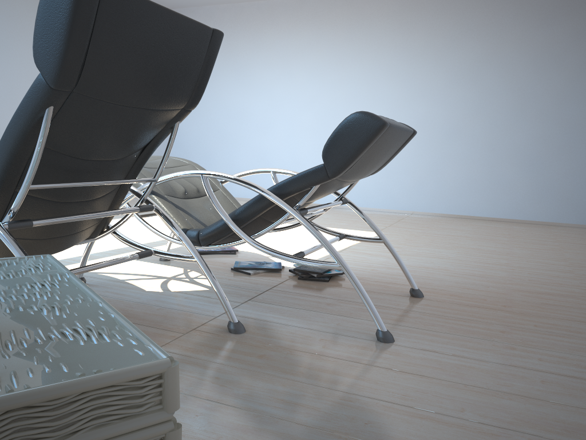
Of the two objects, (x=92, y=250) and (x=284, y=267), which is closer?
(x=284, y=267)

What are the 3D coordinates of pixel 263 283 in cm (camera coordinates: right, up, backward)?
(-17, -37, -299)

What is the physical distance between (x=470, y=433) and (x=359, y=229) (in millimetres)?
3886

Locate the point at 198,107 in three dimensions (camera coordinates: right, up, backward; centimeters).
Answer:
(-149, 178, -802)

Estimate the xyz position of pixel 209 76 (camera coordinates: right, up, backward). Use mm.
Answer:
(-341, 583, -2062)

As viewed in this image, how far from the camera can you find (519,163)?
6.27 m

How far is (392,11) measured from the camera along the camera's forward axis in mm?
6679

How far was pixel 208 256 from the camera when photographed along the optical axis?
3.67 meters

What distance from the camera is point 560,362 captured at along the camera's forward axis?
1.97m

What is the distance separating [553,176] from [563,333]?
4414 mm

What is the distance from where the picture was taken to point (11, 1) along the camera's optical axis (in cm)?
555

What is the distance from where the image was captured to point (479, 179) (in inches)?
255

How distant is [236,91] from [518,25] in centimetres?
394

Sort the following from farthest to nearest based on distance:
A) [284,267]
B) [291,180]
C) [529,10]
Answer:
[529,10] → [284,267] → [291,180]

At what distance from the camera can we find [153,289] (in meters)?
2.79

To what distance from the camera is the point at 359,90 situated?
6971 mm

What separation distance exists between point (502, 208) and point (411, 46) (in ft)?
7.86

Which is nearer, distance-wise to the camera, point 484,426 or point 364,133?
point 484,426

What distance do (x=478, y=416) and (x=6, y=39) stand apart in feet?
19.7

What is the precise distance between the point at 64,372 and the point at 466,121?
21.4ft

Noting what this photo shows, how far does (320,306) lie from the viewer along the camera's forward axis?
259cm

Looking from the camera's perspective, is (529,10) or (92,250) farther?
(529,10)

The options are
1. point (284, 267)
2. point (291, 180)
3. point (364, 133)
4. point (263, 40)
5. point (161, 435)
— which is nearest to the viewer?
point (161, 435)
